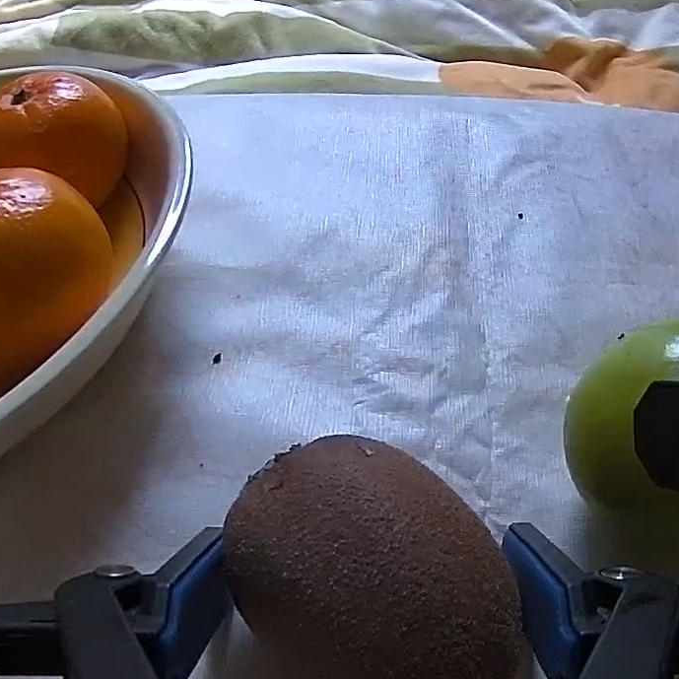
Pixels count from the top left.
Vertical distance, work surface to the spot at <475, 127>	0.0cm.
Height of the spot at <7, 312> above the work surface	3.8cm.
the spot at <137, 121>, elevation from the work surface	3.1cm.
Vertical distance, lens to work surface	15.5cm.
